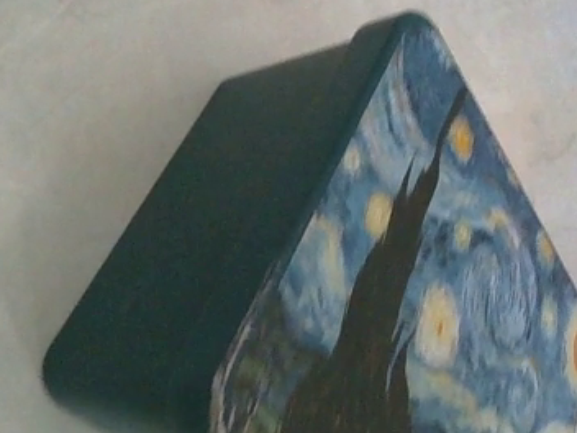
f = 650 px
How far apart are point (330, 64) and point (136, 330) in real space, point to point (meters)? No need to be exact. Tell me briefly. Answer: About 0.09 m apart.
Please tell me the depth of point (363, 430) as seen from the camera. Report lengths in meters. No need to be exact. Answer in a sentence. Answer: The depth is 0.15 m.
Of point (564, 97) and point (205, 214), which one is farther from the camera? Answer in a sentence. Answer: Point (564, 97) is further away.
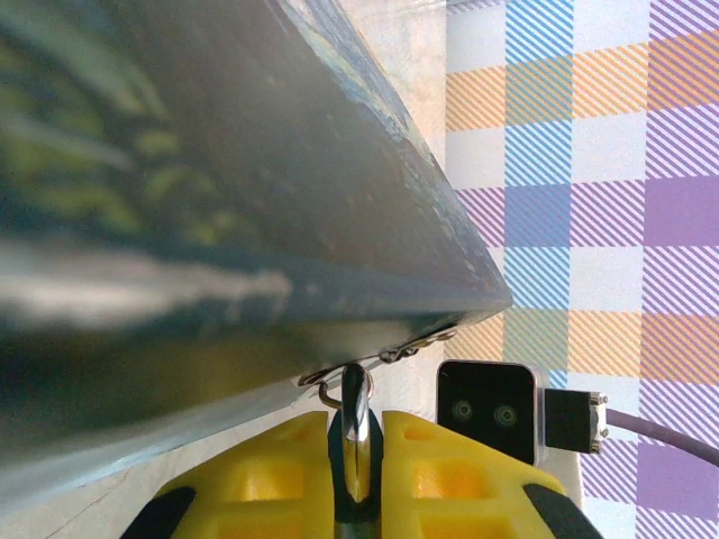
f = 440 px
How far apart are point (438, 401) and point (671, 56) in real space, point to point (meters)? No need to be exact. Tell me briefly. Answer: About 0.61 m apart.
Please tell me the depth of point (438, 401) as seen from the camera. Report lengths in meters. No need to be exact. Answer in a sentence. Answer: The depth is 0.19 m.
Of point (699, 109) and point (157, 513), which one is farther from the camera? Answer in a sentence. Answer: Point (699, 109) is further away.
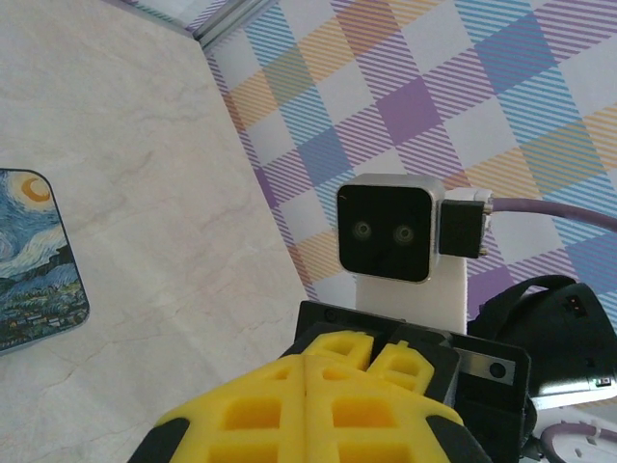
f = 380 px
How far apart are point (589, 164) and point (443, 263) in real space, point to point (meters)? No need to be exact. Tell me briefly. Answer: About 0.56 m apart.
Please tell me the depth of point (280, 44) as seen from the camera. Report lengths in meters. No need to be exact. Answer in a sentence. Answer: The depth is 0.74 m.
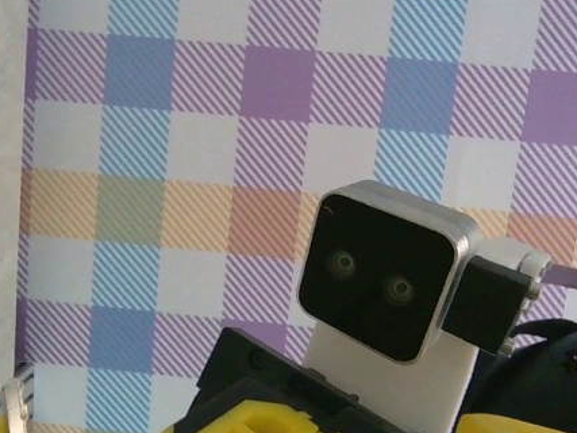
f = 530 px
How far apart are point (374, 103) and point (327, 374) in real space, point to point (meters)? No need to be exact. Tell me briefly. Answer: About 0.55 m apart.
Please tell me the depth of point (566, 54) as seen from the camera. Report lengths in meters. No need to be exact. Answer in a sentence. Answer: The depth is 0.69 m.
